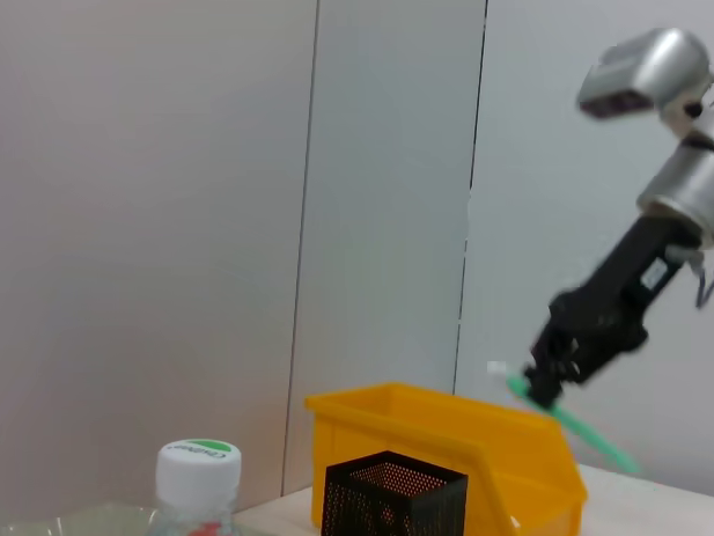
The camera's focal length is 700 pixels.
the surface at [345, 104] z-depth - 30 in
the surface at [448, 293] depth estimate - 40 in
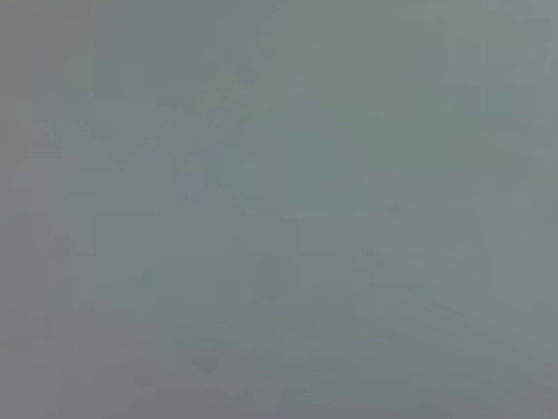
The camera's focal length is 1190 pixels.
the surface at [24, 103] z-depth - 9 in
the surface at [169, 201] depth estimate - 8 in
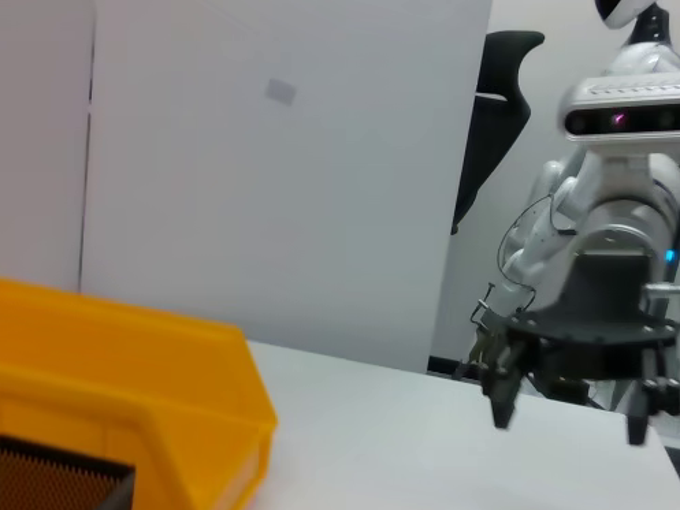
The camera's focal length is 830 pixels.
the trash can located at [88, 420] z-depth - 17 in
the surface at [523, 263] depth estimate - 78 in
